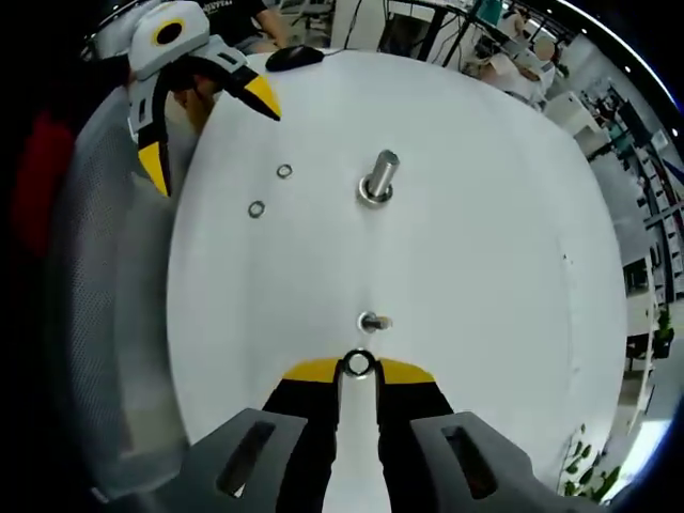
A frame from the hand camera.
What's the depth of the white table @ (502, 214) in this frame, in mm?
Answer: 264
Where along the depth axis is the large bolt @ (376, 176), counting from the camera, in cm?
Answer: 19.6
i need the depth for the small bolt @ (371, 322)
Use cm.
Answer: 19.2
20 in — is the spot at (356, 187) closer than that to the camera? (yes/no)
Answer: Yes.
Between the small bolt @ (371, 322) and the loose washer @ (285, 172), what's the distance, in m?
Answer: 0.183
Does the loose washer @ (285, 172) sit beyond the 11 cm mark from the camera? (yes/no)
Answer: Yes.
